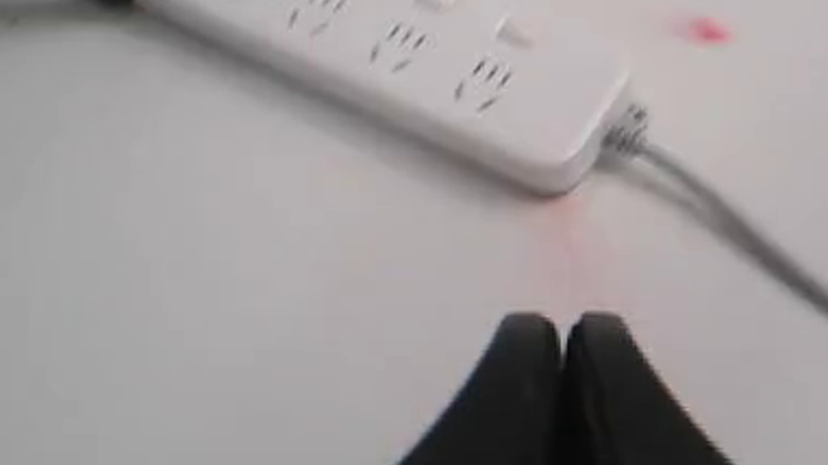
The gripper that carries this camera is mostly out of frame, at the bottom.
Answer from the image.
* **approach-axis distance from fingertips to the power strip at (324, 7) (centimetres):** 35.5
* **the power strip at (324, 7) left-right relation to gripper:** left
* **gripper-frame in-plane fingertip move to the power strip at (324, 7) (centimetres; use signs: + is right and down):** [-9.4, 3.3]
